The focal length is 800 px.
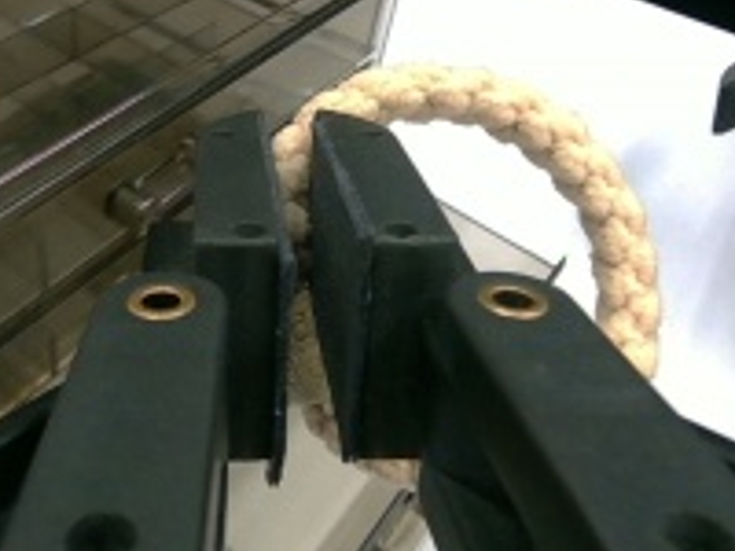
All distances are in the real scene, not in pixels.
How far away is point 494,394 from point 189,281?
0.029 metres

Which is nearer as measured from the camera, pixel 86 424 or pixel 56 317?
pixel 86 424

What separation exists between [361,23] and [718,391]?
0.580ft

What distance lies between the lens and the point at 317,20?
0.223m

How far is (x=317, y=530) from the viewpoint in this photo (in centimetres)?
23.0

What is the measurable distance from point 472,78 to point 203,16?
0.636 feet

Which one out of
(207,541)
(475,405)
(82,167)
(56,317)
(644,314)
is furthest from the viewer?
(56,317)

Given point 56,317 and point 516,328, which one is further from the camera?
point 56,317

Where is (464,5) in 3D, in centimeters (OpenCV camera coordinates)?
(5.5, -15.6, 46.6)

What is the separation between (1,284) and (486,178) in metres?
0.243

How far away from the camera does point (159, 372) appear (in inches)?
2.49

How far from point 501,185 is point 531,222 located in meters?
0.023

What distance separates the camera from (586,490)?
0.057 meters

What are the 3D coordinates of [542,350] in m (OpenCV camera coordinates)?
(0.014, 0.006, 0.072)

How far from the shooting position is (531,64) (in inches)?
17.00

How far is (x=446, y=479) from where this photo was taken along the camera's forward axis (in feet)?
0.271

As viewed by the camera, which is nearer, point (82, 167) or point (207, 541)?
point (207, 541)

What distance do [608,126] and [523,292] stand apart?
13.59 inches

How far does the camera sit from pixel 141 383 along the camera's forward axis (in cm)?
6.2

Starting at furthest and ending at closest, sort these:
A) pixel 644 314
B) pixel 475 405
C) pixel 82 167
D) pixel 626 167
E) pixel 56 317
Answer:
pixel 626 167 → pixel 56 317 → pixel 82 167 → pixel 644 314 → pixel 475 405

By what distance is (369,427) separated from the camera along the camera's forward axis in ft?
0.288

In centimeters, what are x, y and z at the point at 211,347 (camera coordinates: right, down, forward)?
(-1.3, 0.6, 6.7)

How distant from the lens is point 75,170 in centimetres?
16.1
